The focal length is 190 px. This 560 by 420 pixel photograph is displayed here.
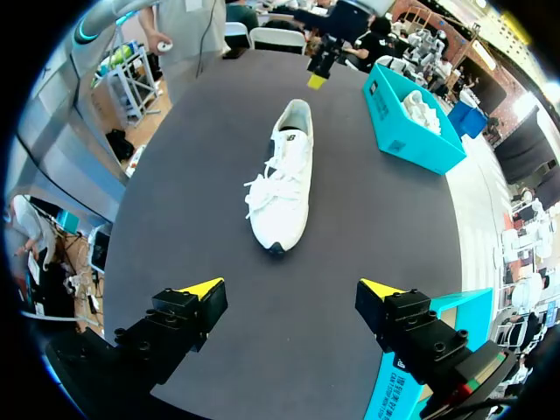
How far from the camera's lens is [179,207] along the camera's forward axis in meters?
0.325

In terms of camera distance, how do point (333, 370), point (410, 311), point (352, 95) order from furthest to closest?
1. point (352, 95)
2. point (333, 370)
3. point (410, 311)

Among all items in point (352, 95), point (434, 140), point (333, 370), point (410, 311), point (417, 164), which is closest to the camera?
point (410, 311)

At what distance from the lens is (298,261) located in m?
0.329

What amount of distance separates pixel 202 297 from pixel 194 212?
0.943 feet

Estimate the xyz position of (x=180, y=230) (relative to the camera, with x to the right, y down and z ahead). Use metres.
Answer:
(-0.217, 0.030, 0.311)

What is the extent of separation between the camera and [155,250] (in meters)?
0.287

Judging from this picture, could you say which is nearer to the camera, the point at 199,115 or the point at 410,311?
the point at 410,311

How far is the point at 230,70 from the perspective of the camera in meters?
0.518

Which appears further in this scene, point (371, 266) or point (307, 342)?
point (371, 266)

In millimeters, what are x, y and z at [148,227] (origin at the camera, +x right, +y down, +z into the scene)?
(-300, 26, 298)

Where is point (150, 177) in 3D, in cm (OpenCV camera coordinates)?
(-33.3, -9.0, 33.4)

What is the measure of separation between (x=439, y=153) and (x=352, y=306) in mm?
500

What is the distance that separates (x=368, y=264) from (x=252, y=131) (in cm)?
40.6

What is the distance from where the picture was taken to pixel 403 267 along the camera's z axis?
35.6 centimetres

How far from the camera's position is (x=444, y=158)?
1.360ft

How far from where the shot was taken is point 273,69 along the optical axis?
0.548 metres

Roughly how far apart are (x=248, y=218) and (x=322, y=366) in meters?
0.326

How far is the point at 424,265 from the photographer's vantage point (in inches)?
14.40

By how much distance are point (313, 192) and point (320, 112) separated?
0.277 meters

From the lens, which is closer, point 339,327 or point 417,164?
point 339,327

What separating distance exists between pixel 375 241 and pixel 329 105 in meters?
0.431

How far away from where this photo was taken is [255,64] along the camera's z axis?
0.554m
